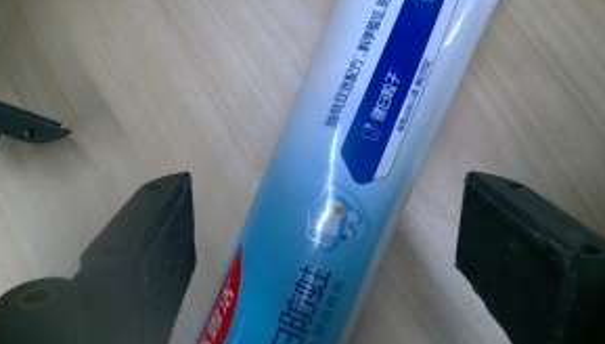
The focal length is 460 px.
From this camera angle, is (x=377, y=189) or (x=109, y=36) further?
(x=109, y=36)

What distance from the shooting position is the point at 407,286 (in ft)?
0.47

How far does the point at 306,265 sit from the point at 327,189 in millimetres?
20

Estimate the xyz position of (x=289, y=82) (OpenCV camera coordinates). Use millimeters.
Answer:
(-4, -30, 156)

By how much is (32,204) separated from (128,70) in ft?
0.19

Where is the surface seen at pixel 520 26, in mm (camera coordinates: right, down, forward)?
(73, -49, 155)

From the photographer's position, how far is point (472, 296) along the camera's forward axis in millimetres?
140

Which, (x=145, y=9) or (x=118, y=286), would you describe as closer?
(x=118, y=286)

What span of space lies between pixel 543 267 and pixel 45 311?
75mm

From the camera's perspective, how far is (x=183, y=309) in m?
0.14

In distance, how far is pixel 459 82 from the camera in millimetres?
142

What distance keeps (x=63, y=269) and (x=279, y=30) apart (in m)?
0.11

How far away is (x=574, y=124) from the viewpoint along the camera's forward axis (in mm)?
148

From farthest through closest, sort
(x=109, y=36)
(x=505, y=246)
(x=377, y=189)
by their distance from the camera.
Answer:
1. (x=109, y=36)
2. (x=377, y=189)
3. (x=505, y=246)

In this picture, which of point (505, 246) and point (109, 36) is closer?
point (505, 246)

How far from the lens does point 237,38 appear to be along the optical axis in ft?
0.53

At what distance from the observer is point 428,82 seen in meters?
0.13

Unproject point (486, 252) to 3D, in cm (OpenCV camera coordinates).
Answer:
(3.7, 1.6, 9.2)

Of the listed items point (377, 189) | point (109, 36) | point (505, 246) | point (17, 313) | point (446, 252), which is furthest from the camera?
point (109, 36)

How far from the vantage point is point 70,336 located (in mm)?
56

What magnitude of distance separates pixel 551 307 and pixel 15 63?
18.3 cm

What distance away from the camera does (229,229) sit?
149 millimetres
